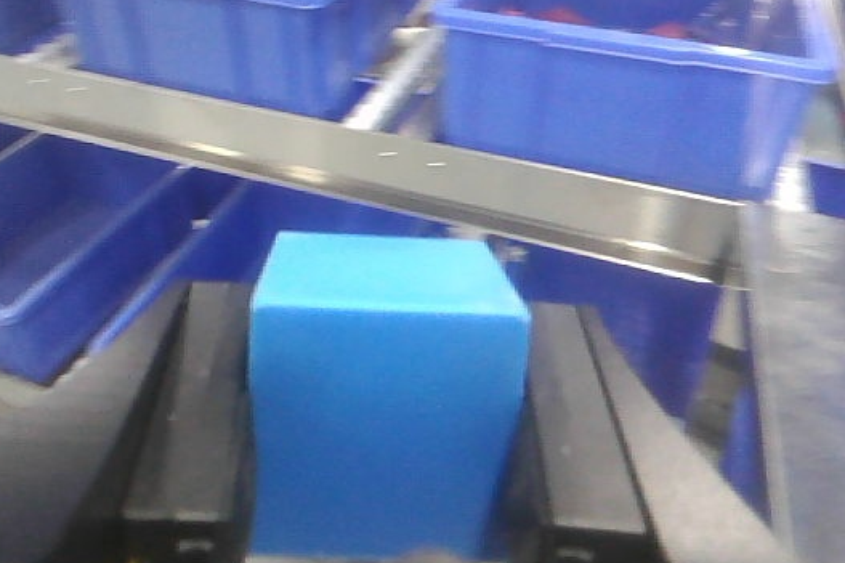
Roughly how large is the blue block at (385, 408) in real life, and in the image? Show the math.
Physical span ~ 4.5 cm
Opposite edges: (379, 559), (393, 237)
Span in pixels = sqrt((393 - 379)**2 + (559 - 237)**2) = 322 px
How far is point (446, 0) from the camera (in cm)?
74.8
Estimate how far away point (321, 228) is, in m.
1.36
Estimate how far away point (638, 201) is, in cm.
77.7
